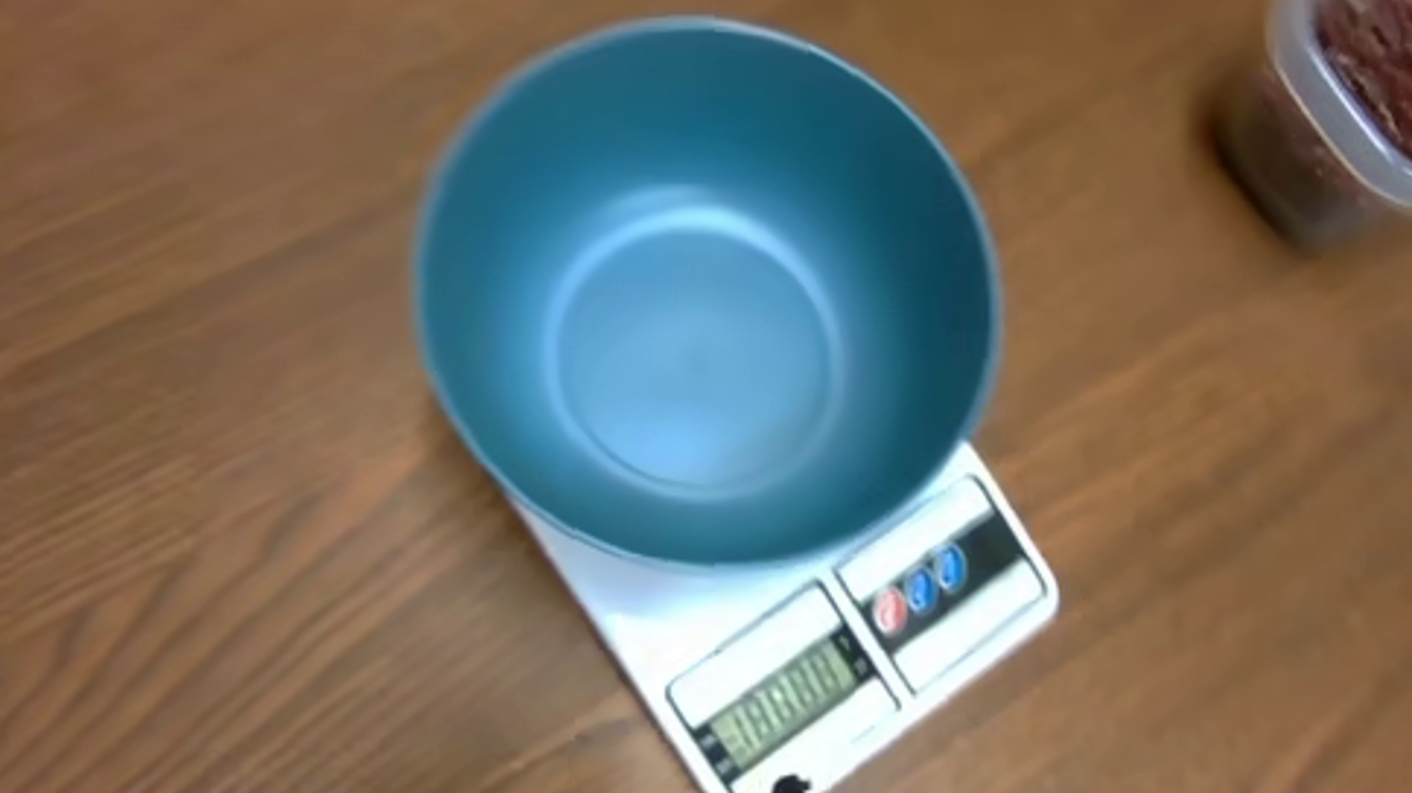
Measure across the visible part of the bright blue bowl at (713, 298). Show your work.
Real size ≈ 16.6 cm
Opposite edges: (418, 291), (996, 291)
Size in pixels = 996 - 418 = 578 px
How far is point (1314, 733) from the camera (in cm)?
38.1
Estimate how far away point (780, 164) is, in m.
0.32
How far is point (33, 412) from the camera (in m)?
0.33
